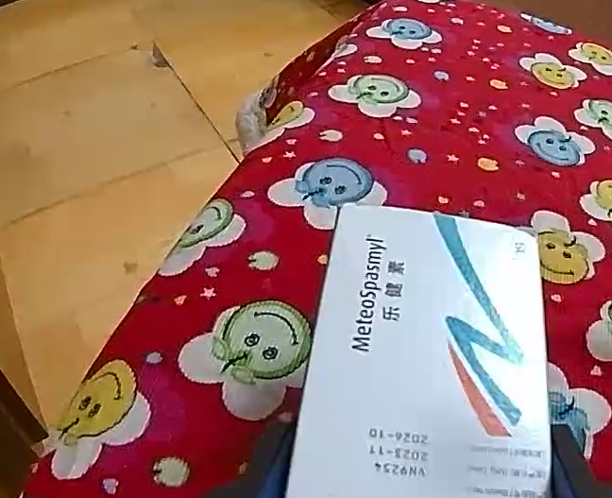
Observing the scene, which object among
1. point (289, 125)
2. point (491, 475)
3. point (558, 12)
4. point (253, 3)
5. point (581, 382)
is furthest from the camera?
point (253, 3)

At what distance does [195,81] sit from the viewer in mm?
1274

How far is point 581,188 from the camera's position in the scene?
0.748 ft

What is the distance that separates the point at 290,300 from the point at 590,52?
27.3cm

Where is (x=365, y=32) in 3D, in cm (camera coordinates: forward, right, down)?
(31.3, 3.0, -12.3)

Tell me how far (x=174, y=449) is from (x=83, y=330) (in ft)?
2.467

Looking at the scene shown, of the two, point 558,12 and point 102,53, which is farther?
point 102,53

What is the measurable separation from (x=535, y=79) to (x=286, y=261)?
19.0 cm

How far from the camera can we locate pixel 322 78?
27.3 centimetres

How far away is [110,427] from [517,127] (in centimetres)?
21.5

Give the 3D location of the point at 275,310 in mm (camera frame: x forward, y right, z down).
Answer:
(178, -10, 19)

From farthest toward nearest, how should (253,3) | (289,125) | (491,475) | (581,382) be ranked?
1. (253,3)
2. (289,125)
3. (581,382)
4. (491,475)

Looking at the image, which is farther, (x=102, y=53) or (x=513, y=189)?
(x=102, y=53)

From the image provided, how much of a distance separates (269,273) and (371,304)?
0.239 ft

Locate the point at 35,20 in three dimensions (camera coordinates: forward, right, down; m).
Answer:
(1.514, -0.837, -0.677)

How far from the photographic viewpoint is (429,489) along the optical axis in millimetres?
94

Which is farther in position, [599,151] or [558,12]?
[558,12]

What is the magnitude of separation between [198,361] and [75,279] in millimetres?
811

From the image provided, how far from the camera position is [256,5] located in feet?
5.106

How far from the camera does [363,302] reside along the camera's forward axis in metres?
0.119

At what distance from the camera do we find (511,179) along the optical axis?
22.8cm

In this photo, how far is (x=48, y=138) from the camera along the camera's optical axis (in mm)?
1137

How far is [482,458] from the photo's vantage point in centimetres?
9.7
